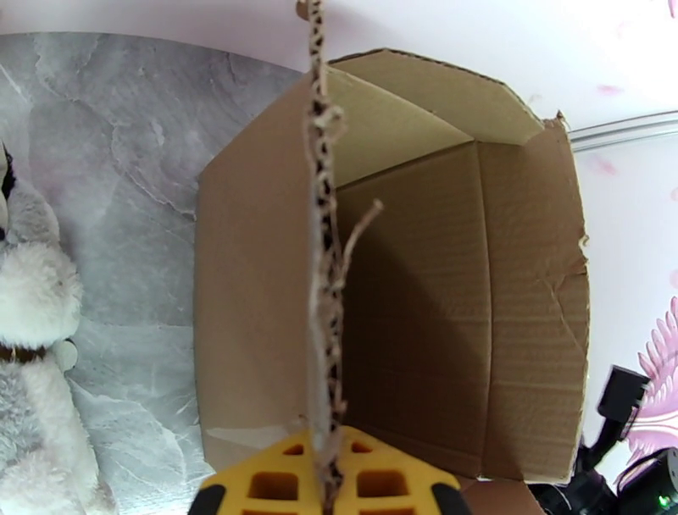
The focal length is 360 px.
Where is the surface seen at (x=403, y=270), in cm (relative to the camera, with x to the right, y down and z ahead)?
(5.3, 0.4, 25.9)

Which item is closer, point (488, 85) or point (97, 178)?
point (488, 85)

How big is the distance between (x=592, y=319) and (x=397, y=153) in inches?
20.95

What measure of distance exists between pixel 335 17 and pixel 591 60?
0.31 metres

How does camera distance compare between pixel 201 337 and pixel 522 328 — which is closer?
pixel 522 328

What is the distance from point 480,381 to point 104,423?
25.9 centimetres

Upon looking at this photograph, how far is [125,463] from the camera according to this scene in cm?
19.7

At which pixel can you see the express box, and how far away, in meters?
(441, 340), 0.233 meters

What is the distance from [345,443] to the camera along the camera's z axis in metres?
0.08

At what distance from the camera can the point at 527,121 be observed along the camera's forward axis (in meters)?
0.16

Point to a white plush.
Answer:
(34, 355)

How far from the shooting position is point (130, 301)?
0.724 feet

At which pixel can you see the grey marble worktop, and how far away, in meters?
(118, 168), 0.218 meters

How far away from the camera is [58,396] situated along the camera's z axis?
0.13 metres

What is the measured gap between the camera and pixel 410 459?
70mm

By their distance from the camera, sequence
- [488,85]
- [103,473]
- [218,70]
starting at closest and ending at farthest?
[488,85], [103,473], [218,70]

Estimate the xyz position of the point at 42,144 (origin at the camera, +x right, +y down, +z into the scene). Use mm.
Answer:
(-208, -87, 176)

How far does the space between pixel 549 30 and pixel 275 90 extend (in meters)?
0.29

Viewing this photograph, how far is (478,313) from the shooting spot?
21.1 centimetres

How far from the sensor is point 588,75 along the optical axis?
30.7cm
